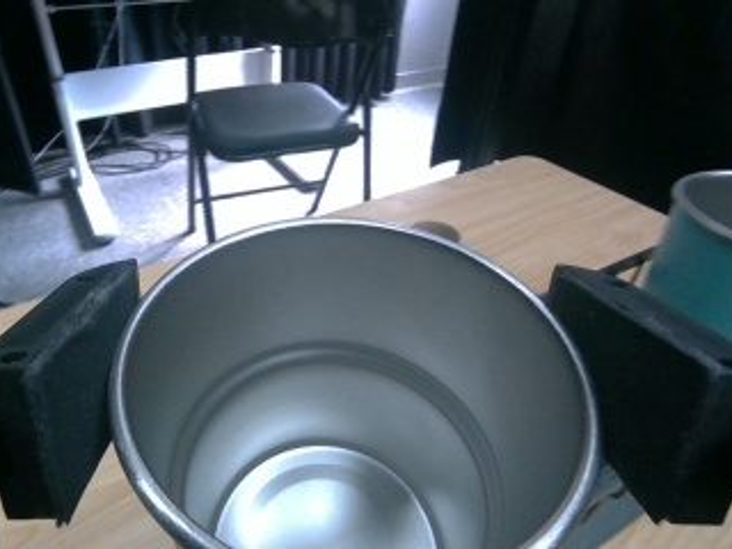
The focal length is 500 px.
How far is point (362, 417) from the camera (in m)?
0.116
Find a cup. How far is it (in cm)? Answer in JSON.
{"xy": [360, 378], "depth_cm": 11.4}
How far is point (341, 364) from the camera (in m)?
0.114
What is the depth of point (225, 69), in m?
1.809
